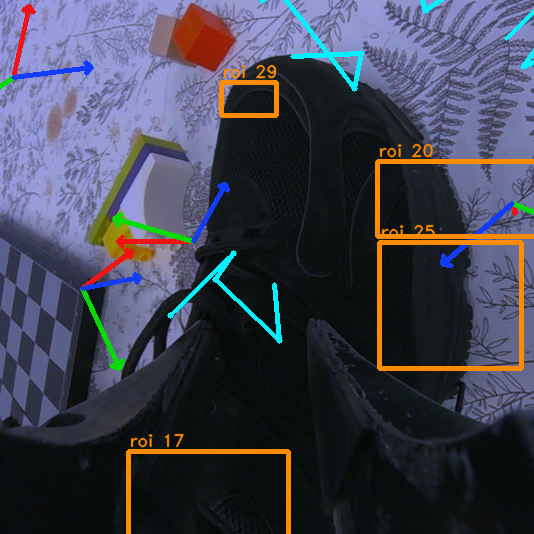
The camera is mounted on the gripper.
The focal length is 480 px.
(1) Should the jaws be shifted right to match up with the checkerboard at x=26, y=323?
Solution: No
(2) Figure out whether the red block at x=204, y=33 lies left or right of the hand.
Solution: Left
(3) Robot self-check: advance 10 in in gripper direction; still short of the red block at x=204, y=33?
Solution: No
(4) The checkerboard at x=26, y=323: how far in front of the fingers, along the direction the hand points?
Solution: 7.2 in
